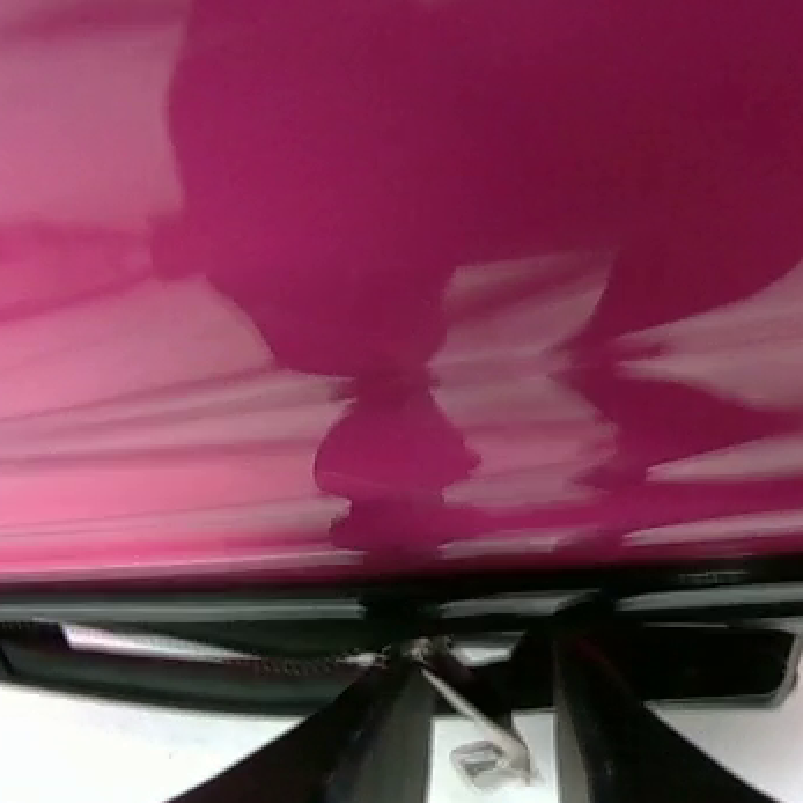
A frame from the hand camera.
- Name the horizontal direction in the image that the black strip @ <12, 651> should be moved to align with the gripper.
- Right
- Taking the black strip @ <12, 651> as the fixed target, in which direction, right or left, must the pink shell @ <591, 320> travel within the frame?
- Left
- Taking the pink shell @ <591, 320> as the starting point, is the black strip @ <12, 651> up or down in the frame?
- Down
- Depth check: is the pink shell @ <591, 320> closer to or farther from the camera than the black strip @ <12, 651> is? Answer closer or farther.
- Closer
